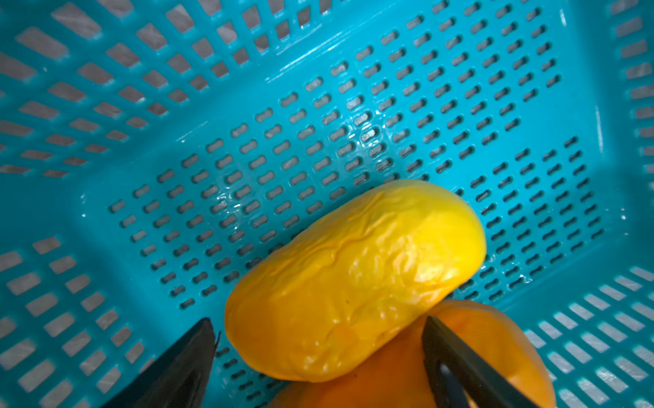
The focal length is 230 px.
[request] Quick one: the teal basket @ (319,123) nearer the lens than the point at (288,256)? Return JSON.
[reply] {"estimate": false}
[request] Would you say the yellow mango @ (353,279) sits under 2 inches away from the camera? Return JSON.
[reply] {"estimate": false}
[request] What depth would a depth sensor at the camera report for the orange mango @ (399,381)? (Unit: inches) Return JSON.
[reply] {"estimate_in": 3.4}
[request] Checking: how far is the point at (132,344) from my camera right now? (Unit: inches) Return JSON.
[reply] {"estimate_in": 4.6}
